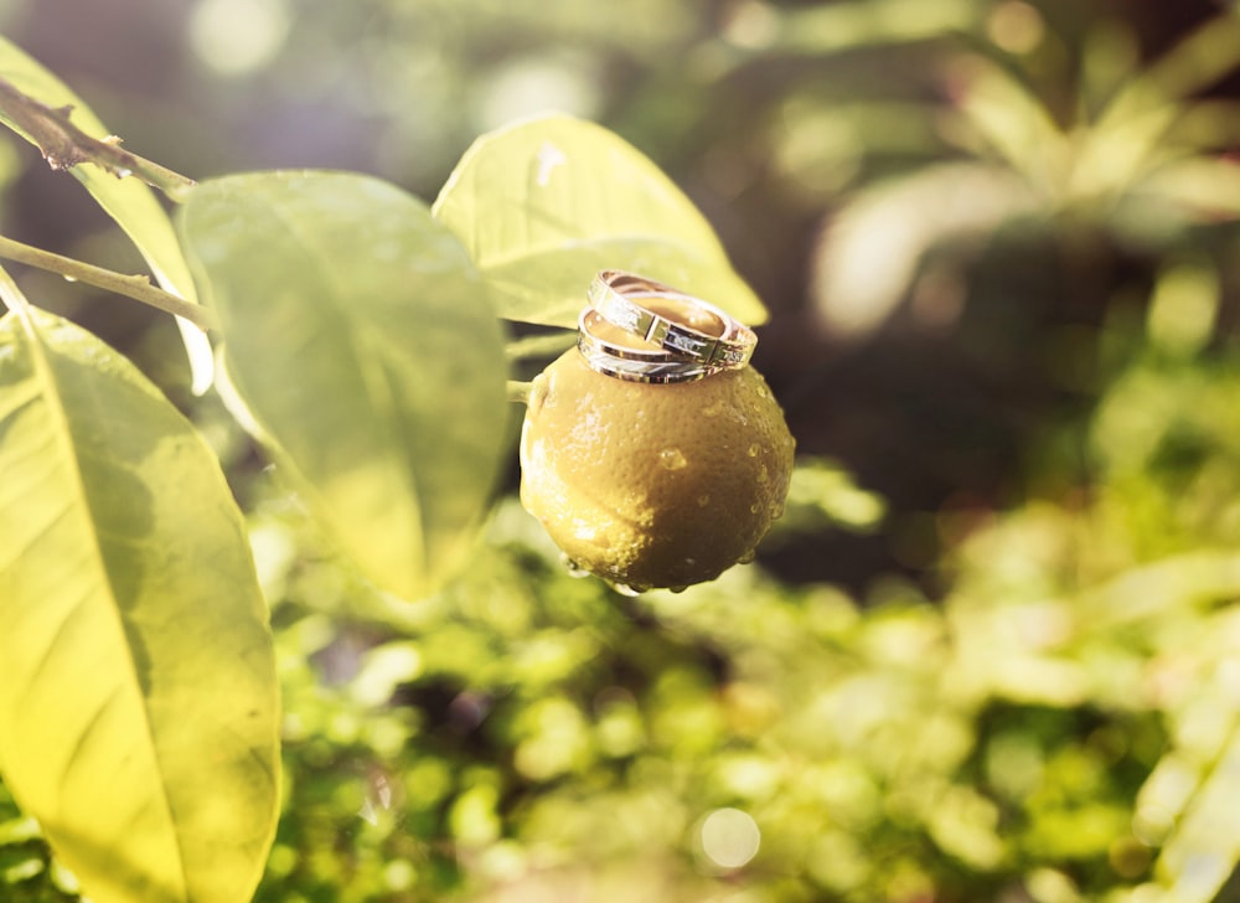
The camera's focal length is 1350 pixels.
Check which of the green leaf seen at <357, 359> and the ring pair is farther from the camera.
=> The ring pair.
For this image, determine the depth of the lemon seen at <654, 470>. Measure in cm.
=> Around 15.9 cm.
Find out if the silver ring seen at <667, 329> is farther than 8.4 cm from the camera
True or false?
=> True.
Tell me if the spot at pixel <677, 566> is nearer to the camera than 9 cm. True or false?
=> False.
